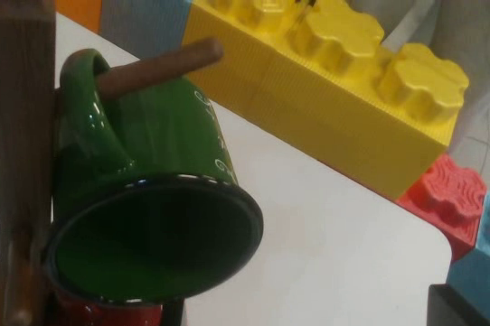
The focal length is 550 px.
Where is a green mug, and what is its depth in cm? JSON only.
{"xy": [155, 223], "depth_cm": 26.8}
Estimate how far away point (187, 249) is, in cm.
25.8
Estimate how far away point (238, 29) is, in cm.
82.8
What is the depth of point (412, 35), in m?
0.97
